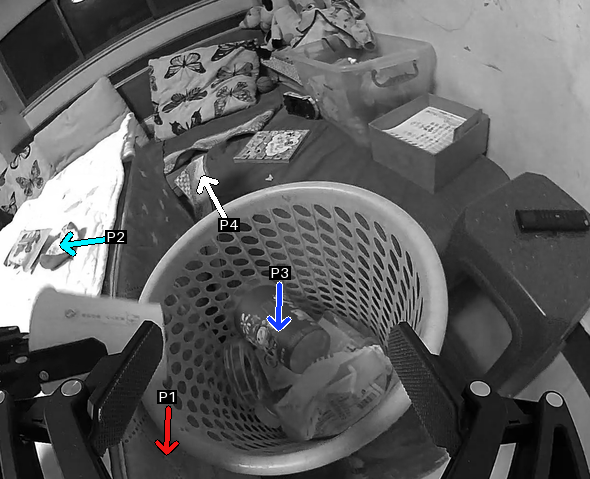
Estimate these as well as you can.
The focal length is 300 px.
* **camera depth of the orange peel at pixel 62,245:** 30.7 cm
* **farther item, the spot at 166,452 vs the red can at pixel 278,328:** the red can at pixel 278,328
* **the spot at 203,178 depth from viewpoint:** 93.2 cm
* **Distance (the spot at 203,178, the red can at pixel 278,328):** 74.6 cm
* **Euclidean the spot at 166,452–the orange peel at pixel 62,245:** 28.9 cm
